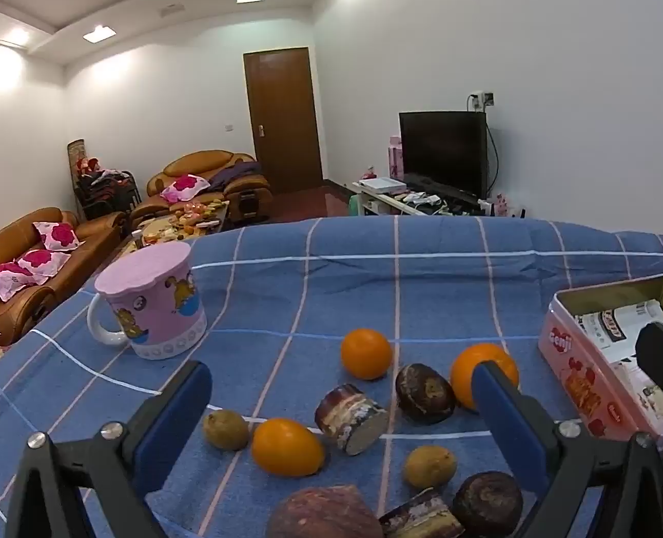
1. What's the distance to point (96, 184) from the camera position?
2.93 metres
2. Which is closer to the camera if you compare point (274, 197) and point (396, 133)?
point (396, 133)
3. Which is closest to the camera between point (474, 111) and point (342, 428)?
point (342, 428)
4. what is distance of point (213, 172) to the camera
3.45 metres
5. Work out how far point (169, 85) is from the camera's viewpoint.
3.21 metres
